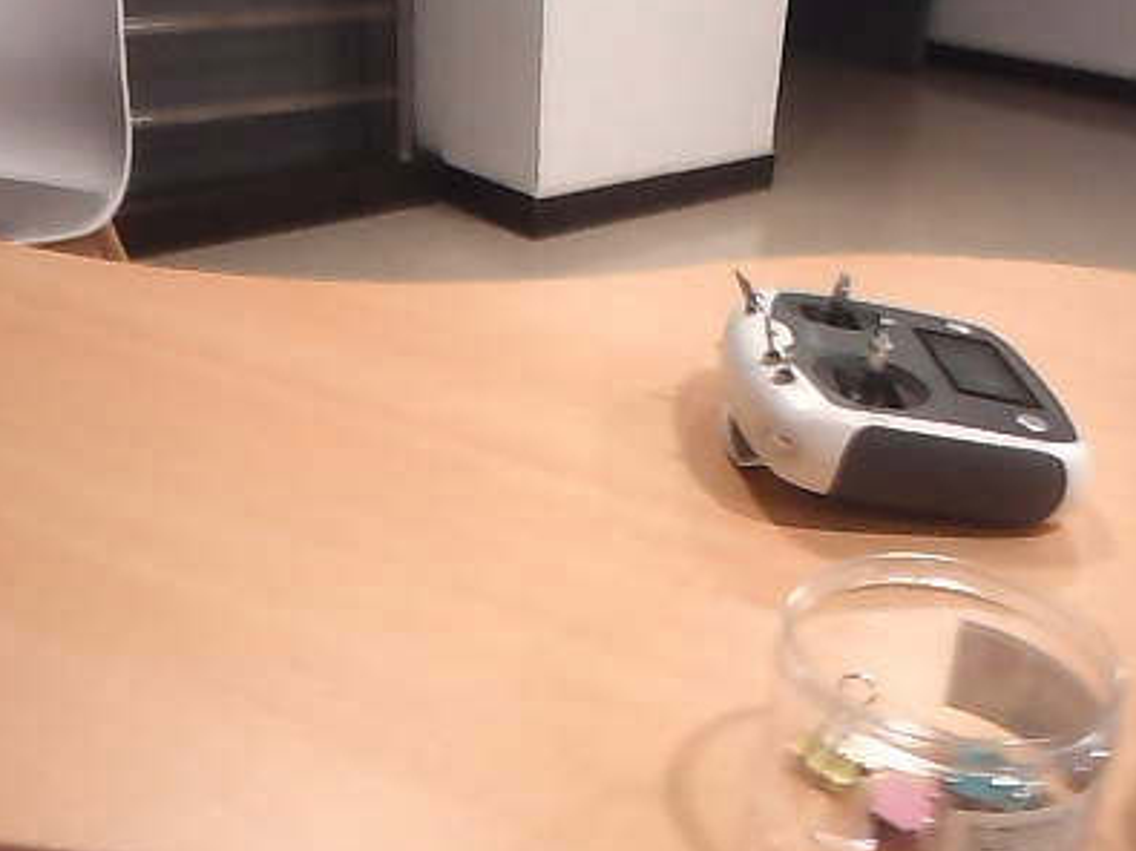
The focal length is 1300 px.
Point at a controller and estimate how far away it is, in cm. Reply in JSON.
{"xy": [901, 412], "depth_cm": 54.9}
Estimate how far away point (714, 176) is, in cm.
379.8
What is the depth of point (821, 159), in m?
3.991
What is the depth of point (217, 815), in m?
0.380
